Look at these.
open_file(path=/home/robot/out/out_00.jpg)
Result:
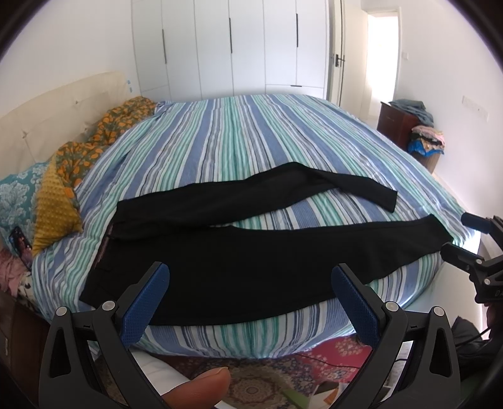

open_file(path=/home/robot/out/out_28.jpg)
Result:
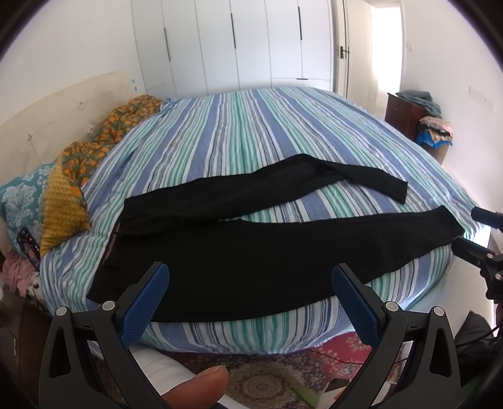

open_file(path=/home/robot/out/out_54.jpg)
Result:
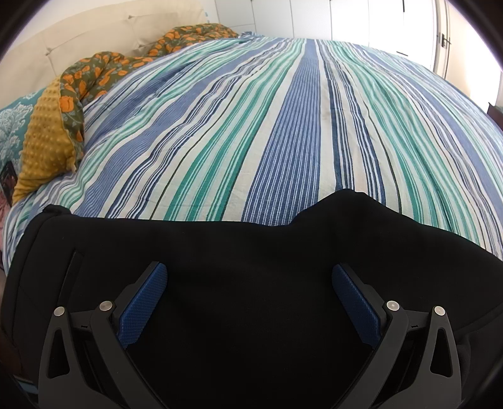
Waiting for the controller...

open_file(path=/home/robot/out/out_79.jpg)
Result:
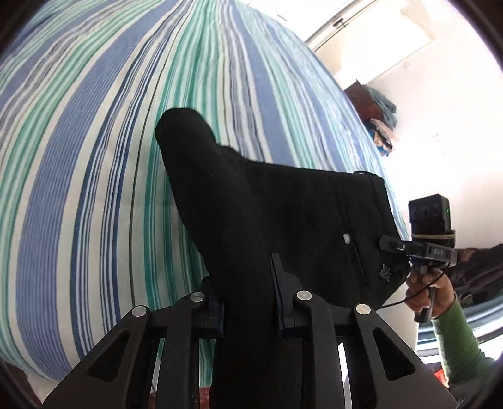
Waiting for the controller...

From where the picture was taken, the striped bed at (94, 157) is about 5 in away.
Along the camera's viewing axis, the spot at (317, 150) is 15 in out.
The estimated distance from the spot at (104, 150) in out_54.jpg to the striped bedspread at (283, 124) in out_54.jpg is 10 in.
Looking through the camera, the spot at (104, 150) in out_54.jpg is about 9 in away.
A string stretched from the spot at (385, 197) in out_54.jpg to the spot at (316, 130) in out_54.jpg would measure 4 in.
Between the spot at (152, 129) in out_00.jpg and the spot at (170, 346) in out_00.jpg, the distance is 41 in.
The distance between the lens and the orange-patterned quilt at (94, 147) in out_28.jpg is 26 in.
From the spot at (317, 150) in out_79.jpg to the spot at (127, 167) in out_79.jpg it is 14 in.
